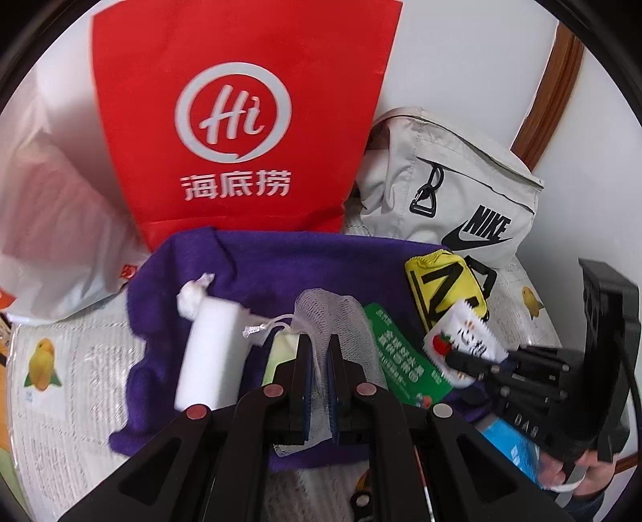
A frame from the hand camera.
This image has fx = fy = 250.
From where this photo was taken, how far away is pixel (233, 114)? 14.2 cm
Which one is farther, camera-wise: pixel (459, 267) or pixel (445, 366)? pixel (459, 267)
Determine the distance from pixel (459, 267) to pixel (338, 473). 24.3 cm
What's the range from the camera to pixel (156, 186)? 17.4 cm
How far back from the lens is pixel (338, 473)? 15.9 cm
